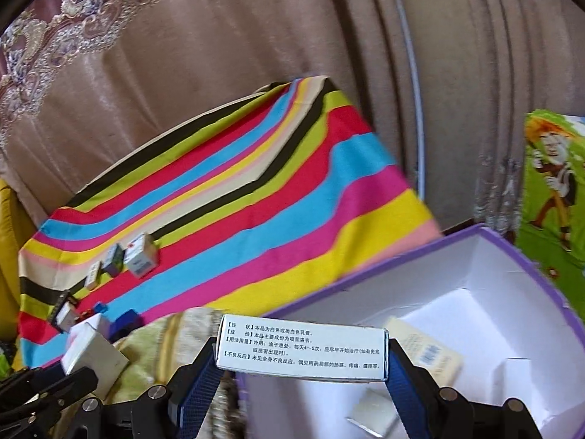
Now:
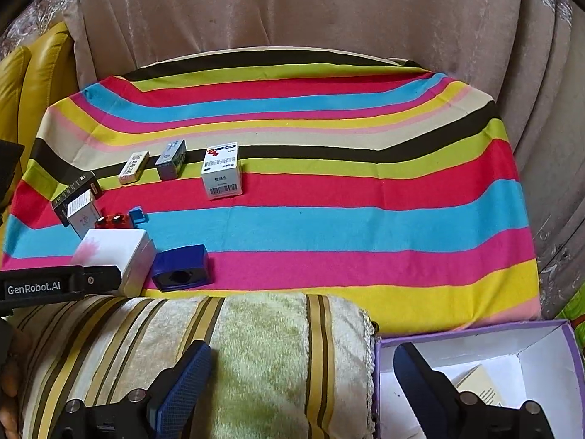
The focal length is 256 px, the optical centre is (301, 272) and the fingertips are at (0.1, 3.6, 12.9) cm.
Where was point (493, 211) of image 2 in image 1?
[338, 175]
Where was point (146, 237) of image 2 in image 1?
[103, 317]
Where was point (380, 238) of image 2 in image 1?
[246, 252]
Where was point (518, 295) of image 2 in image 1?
[396, 232]
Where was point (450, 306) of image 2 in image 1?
[308, 278]
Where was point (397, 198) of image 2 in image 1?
[263, 213]
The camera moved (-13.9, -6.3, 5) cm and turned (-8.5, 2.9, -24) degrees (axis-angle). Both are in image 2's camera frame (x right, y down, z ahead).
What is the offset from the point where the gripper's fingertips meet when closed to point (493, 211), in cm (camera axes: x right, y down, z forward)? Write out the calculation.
Same point in image 1: (338, 175)
Lens distortion: too large to triangulate
Estimated depth: about 22.9 cm
Right of the camera: about 22.4 cm
Down from the camera: about -7.0 cm
From the fingertips = (right, down, depth) - fingertips = (22.4, -7.0, 22.9) - (0.1, 3.6, 12.9) = (22.3, -10.6, 10.0) cm
If I closed now, would that point be between the fingertips? no
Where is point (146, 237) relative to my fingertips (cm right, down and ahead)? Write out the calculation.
Same point in image 1: (103, 317)
Lens distortion: too large to triangulate
Estimated depth: about 20.5 cm
Right of the camera: about -14.4 cm
Down from the camera: about -3.3 cm
From the fingertips = (right, down, depth) - fingertips = (-14.4, -3.3, 20.5) - (0.1, 3.6, 12.9) = (-14.5, -6.9, 7.6) cm
If I closed now, would that point be between the fingertips? no
